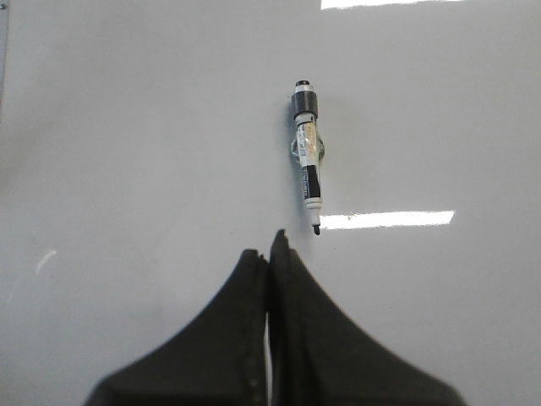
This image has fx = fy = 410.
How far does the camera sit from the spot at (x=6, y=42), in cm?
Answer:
41.4 centimetres
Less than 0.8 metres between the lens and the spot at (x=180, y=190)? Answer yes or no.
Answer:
Yes
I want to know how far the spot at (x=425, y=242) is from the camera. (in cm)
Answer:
35.9 centimetres
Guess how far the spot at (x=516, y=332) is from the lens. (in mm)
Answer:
343 millimetres
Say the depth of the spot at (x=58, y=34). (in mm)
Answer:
413 millimetres
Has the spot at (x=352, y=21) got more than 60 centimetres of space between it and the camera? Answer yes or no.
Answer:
No
